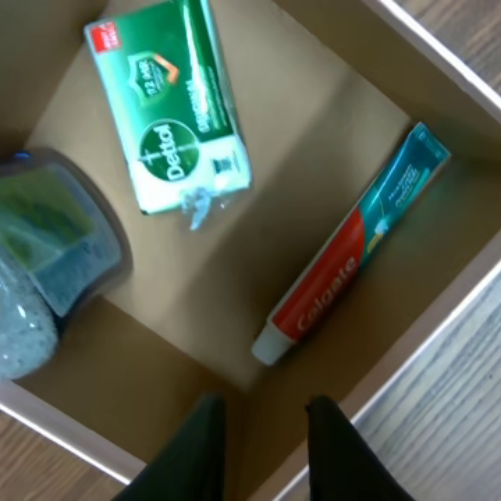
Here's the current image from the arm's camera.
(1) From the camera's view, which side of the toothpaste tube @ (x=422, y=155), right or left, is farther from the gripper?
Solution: right
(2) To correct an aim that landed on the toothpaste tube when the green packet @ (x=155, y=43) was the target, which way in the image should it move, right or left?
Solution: left
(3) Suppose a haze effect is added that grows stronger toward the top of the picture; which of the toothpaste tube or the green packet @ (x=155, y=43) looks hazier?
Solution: the green packet
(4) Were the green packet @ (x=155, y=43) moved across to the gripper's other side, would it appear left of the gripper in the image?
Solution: no
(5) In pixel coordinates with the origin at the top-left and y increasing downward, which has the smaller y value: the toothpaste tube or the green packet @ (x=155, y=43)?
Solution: the green packet
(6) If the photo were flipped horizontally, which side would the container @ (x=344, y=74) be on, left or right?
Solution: left
